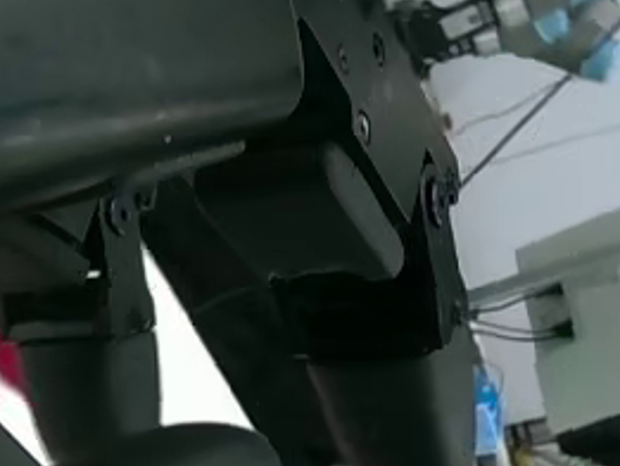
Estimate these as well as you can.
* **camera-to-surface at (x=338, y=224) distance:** 0.13 m
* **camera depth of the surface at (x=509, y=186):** 2.27 m
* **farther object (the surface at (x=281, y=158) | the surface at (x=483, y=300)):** The surface at (x=483, y=300)
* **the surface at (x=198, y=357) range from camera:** 0.72 m
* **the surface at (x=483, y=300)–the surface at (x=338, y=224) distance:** 1.60 m
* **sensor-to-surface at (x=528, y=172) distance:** 2.26 m
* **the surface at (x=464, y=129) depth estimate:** 2.04 m
